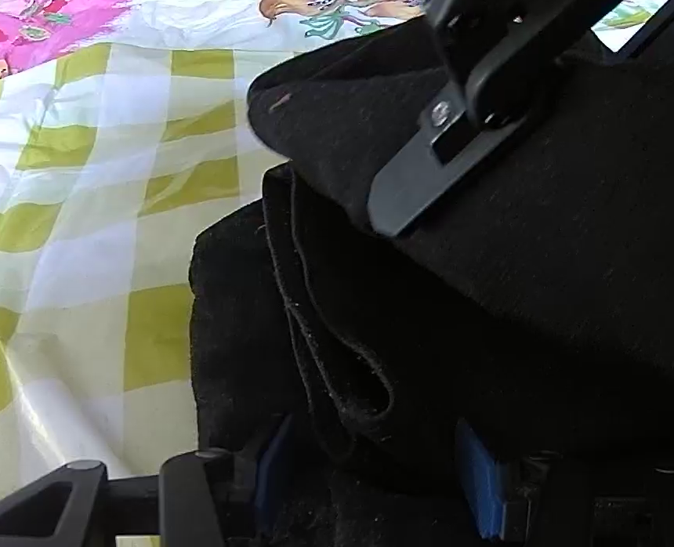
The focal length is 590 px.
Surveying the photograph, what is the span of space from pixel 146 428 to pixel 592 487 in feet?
0.514

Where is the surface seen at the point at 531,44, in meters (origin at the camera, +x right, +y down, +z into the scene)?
(0.031, -0.037, 0.085)

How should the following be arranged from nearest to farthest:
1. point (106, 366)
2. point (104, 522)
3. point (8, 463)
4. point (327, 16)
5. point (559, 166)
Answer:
point (104, 522)
point (559, 166)
point (8, 463)
point (106, 366)
point (327, 16)

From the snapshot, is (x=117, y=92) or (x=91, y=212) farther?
(x=117, y=92)

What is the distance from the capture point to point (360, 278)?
15.1cm

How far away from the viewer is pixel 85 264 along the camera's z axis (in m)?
0.274

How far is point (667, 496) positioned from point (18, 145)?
0.454 metres

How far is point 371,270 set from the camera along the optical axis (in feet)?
0.495

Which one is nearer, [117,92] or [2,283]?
[2,283]

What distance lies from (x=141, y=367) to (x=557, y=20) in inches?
7.54

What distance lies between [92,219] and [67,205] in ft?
0.121

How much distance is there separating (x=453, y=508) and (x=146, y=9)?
92.9 centimetres

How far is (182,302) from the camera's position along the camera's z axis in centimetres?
24.6

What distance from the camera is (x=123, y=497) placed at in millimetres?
90

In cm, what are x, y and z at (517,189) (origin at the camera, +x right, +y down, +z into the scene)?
(3.6, -1.7, 11.1)

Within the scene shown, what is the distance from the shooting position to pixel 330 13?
25.48 inches

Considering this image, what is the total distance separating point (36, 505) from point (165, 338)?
15.1 centimetres

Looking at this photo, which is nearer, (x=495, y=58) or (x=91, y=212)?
(x=495, y=58)

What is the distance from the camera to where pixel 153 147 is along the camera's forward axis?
388 millimetres

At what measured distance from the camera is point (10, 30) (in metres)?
0.701

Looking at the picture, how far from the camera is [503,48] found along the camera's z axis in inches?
3.42

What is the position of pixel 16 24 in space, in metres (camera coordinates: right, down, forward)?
(-0.489, -0.375, 0.729)

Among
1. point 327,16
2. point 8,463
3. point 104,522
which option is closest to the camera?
point 104,522
